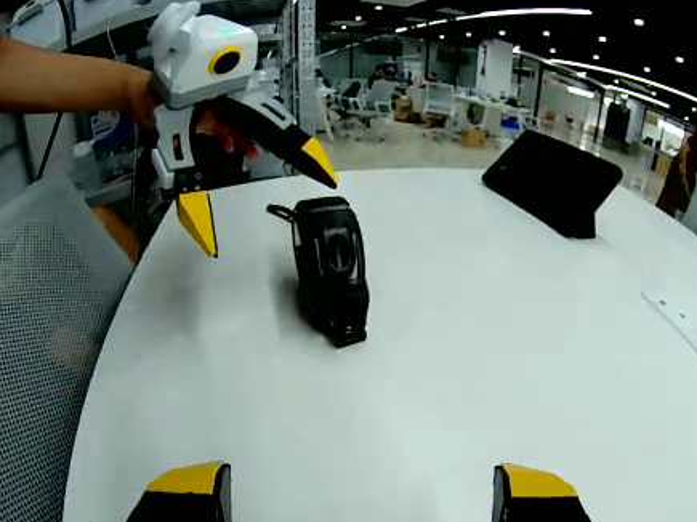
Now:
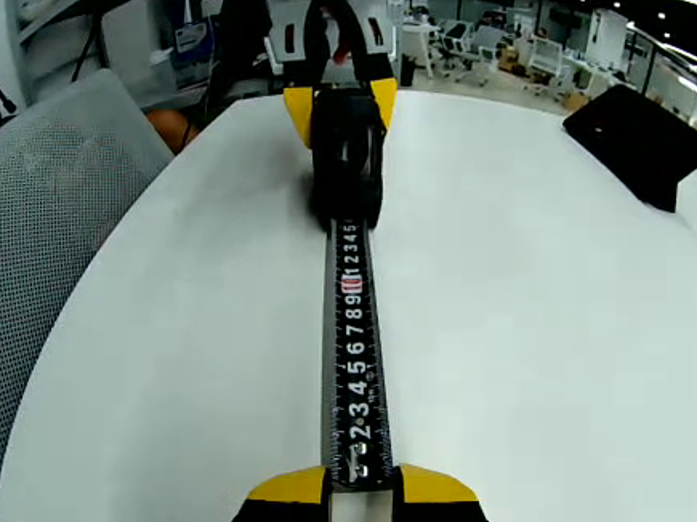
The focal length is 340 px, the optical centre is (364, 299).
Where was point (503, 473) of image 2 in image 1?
hidden
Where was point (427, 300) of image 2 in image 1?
[424, 371]
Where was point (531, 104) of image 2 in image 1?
[433, 153]
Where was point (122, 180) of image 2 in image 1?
[86, 288]
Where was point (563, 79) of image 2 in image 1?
[458, 118]
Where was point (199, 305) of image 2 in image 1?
[227, 416]
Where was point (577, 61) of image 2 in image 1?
[469, 97]
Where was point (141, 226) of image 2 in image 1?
[127, 340]
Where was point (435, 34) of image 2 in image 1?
[331, 96]
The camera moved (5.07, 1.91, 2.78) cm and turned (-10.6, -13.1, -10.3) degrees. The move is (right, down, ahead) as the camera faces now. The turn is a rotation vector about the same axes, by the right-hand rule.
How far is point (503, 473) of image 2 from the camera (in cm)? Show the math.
In image 1: hidden, so can't triangulate
Estimated depth ≈ 12.6 cm
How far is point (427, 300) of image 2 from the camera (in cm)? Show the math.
In image 1: (424, 371)
Lens distortion: small
With the camera's turn undone = (424, 371) rotated by (10.6, 13.1, 10.3) degrees = (497, 327)
Parallax in x = 497 − 427 = 70 px
Pixels from centre = 497 − 364 = 133 px
Depth = (focal length × move right − pixels from centre × move ahead) ÷ parallax = (340 × 5.07 − 133 × 2.78) ÷ 70 = (1723.8 − 369.74) ÷ 70 = 1354.06 ÷ 70 = 19.3 cm
